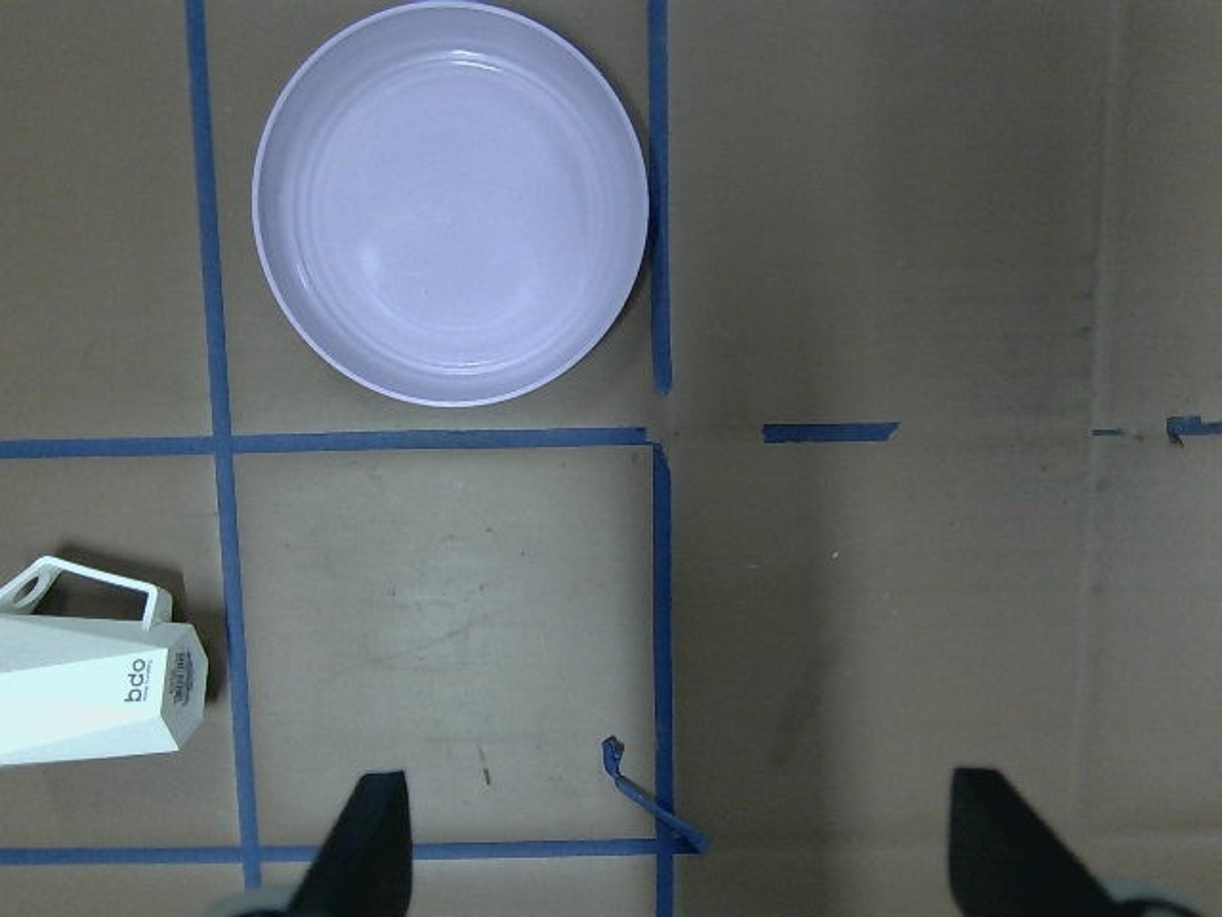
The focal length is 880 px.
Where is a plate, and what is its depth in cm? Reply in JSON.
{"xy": [451, 199], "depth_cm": 46.3}
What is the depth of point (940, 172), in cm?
46.7
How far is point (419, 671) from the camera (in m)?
0.499
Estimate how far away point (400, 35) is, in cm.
44.3
